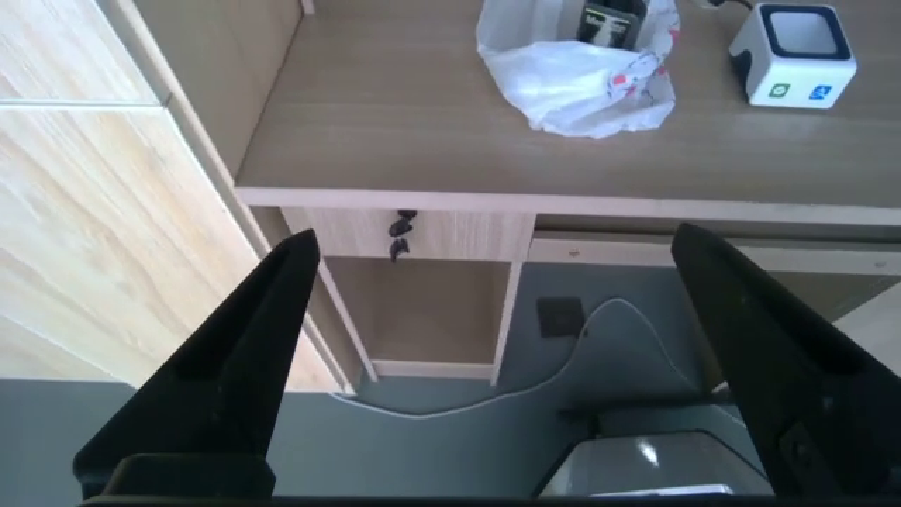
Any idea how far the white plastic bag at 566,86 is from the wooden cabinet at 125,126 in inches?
16.2
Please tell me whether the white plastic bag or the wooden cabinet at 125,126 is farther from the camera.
white plastic bag
